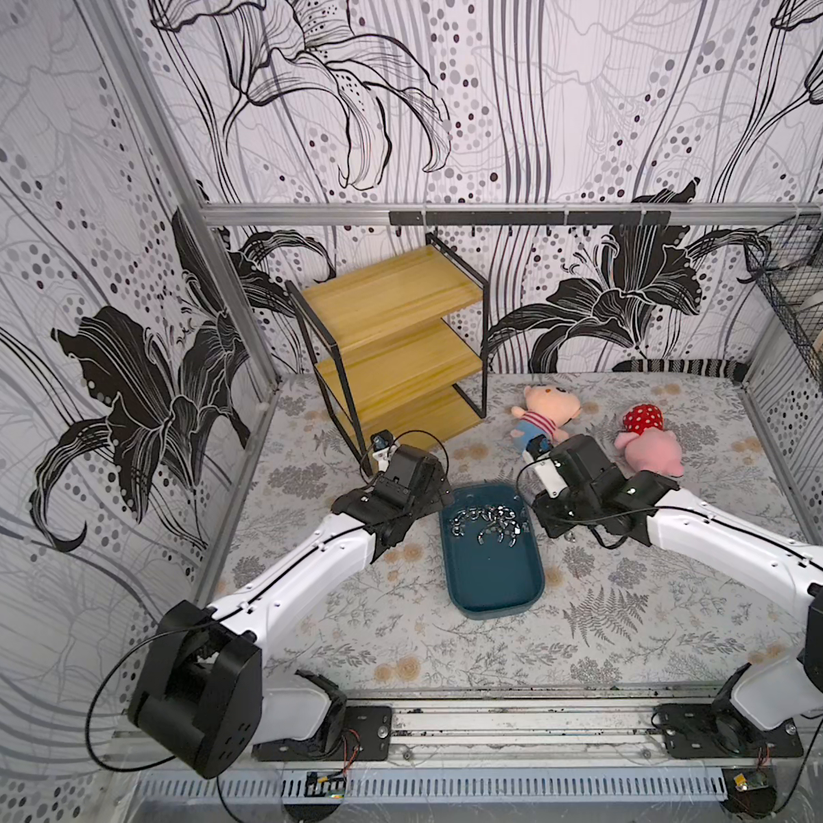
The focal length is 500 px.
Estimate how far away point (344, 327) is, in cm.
83.6
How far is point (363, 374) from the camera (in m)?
1.03
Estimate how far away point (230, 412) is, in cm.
109.6
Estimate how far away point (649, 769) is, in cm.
72.5
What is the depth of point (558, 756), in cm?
74.2
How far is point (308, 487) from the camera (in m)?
1.04
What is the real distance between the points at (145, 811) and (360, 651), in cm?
34.1
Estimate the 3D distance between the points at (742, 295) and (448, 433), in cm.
71.9
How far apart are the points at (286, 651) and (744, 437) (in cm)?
101.5
